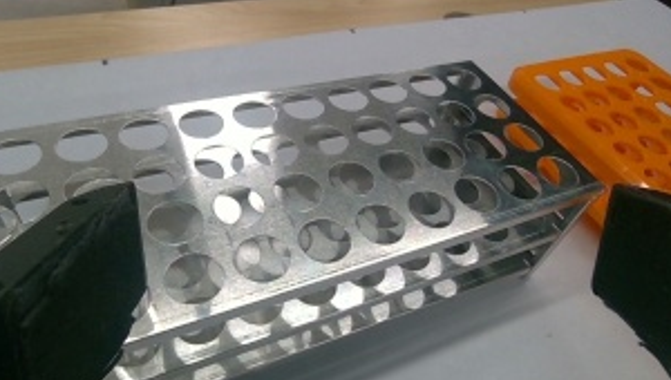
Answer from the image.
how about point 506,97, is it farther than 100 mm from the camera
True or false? True.
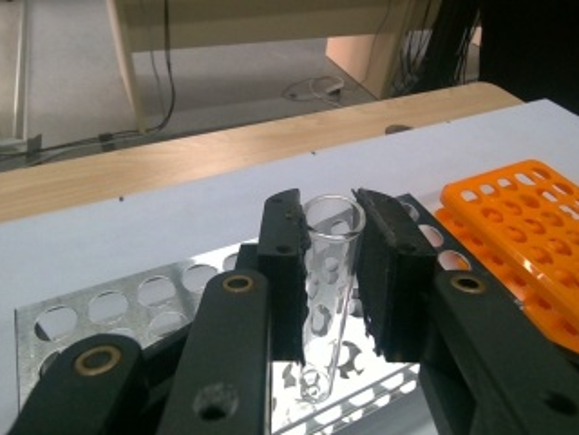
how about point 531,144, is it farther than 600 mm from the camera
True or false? False.
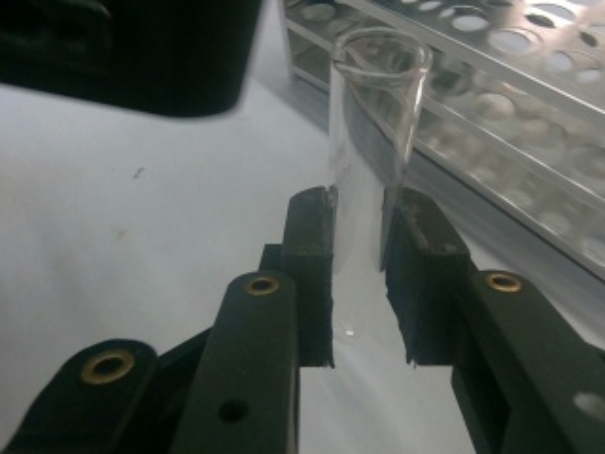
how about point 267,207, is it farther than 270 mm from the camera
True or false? False.
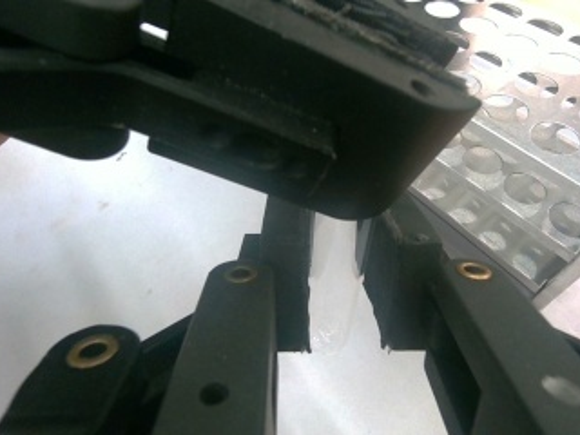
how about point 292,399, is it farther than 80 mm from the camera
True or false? True.
